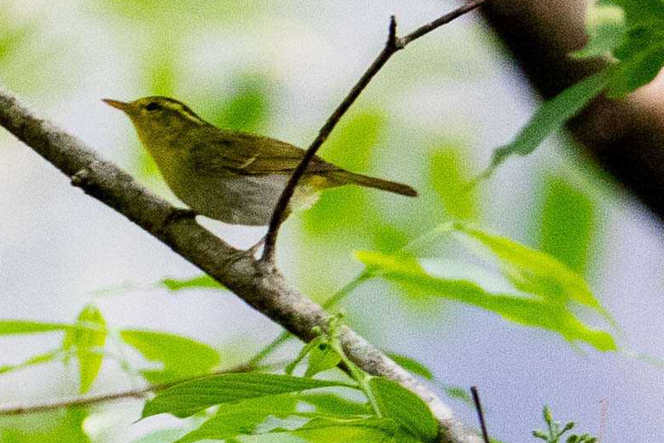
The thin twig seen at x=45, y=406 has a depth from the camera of 48.1 centimeters.
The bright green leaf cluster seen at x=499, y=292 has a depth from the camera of 44.4 centimeters.
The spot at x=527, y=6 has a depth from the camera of 65.5 centimeters.
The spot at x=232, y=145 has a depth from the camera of 72.0 centimeters.
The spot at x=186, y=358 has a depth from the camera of 48.1 centimeters.
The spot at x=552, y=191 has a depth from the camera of 70.7 centimeters.
